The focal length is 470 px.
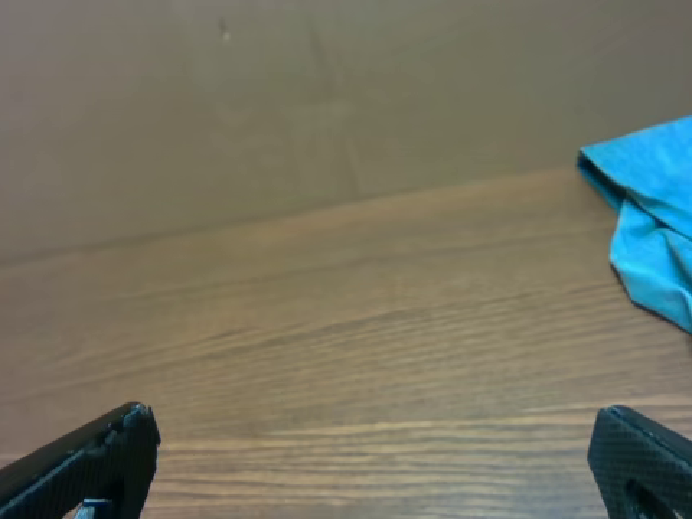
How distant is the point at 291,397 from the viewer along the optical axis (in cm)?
35.5

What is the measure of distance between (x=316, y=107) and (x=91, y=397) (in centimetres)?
39.4

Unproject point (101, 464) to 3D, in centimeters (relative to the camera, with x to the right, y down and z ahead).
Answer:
(-4.0, 3.4, 7.9)

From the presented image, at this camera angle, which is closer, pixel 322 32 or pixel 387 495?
pixel 387 495

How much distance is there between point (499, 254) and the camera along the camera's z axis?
44.3 cm

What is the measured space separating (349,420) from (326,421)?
17 millimetres

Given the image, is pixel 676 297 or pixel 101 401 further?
pixel 101 401

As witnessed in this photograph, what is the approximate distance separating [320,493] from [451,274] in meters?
0.231

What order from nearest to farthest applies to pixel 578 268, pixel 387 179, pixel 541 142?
pixel 578 268 → pixel 541 142 → pixel 387 179

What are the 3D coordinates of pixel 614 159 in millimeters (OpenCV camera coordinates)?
(280, -104, 468)

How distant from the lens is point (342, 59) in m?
0.546

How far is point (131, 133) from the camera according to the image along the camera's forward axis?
0.632 metres

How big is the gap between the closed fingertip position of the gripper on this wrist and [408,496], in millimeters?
198

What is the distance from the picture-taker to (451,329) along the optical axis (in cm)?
37.3

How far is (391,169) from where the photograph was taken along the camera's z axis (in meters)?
0.610

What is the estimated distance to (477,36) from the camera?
0.512 m

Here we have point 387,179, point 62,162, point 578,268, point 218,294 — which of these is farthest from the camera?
point 62,162

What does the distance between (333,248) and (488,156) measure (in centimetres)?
23.1

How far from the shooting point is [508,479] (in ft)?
0.836

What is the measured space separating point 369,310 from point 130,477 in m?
0.340

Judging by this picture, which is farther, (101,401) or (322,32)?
(322,32)

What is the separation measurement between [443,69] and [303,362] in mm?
370

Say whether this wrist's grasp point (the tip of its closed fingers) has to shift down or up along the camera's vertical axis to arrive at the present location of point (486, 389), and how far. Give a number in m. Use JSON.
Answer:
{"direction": "down", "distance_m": 0.054}

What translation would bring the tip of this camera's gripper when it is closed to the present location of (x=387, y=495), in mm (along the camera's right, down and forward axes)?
(18, 101, 173)

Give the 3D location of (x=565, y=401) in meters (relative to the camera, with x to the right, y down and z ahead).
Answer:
(0.139, 0.090, 0.286)

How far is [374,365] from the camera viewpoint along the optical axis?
0.361 m

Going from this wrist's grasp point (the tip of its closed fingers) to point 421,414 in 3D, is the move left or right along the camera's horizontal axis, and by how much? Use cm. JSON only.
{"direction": "right", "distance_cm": 4.5}
